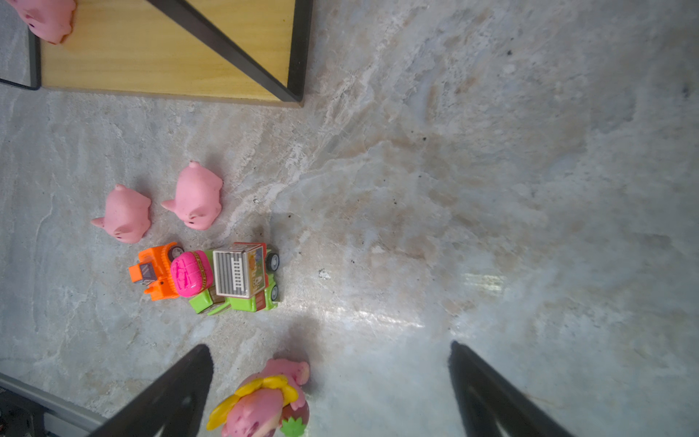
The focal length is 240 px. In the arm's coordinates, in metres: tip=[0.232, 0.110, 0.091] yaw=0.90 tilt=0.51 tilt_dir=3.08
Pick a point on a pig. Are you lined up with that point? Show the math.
Pig: pixel (195, 204)
Spot straight below the gripper: (364, 288)
Error right in the image ≈ -0.120 m
Error up in the image ≈ 0.056 m
Image right, in the arm's axes = (cos(yaw), sin(yaw)) = (cos(0.90), sin(0.90)) = (0.622, 0.783)
Image up, in the arm's axes = (-sin(yaw), cos(yaw)) = (-0.783, 0.622)
Move = error right × image right + error up × image up = -0.120 × (0.622, 0.783) + 0.056 × (-0.783, 0.622) = (-0.118, -0.059) m
Goal = tip + move = (0.232, 0.110) + (-0.118, -0.059) = (0.114, 0.051) m
Distance to move = √((-0.118)² + (-0.059)²) = 0.132 m
Lined up (within 0.02 m)? 0.132 ≥ 0.02, so no
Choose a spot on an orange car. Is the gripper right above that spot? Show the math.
Orange car: pixel (149, 274)
Spot straight below the gripper: (364, 288)
Error right in the image ≈ -0.165 m
Error up in the image ≈ 0.005 m
Image right, in the arm's axes = (cos(yaw), sin(yaw)) = (cos(0.90), sin(0.90)) = (0.622, 0.783)
Image up, in the arm's axes = (-sin(yaw), cos(yaw)) = (-0.783, 0.622)
Move = error right × image right + error up × image up = -0.165 × (0.622, 0.783) + 0.005 × (-0.783, 0.622) = (-0.107, -0.126) m
Goal = tip + move = (0.232, 0.110) + (-0.107, -0.126) = (0.125, -0.016) m
Distance to move = √((-0.107)² + (-0.126)²) = 0.165 m
Lined up (within 0.02 m)? 0.165 ≥ 0.02, so no
